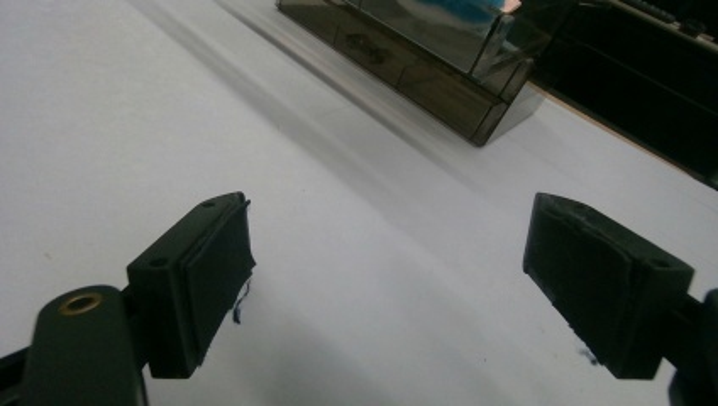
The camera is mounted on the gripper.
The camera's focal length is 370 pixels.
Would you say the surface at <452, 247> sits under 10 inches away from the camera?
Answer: yes
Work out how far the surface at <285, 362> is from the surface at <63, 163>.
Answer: approx. 5 inches
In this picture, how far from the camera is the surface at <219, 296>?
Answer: approx. 3 inches
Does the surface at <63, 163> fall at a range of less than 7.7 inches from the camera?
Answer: yes
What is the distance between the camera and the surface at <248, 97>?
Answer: approx. 9 inches
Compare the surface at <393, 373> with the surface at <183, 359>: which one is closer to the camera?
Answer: the surface at <183, 359>
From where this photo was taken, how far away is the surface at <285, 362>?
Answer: approx. 5 inches
